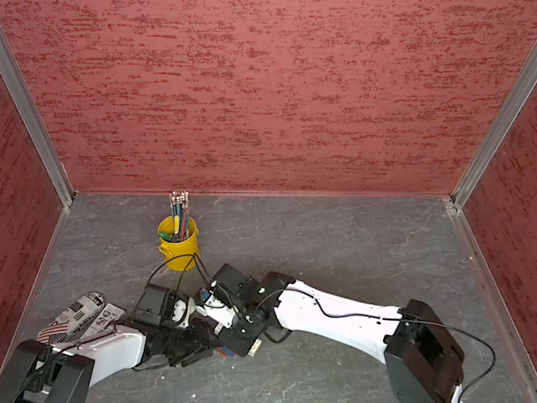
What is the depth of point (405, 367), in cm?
48.2
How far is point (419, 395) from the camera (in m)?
0.50
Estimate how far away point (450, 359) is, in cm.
53.0
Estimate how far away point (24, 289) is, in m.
1.05
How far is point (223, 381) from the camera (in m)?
0.89
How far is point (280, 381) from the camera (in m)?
0.89
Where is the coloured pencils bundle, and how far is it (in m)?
(180, 208), 0.977 m
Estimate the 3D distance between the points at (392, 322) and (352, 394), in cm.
41.8
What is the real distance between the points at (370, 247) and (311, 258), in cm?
16.9
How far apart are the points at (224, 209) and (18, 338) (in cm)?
62.3
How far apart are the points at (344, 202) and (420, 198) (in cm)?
23.0
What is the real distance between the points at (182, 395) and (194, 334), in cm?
14.9
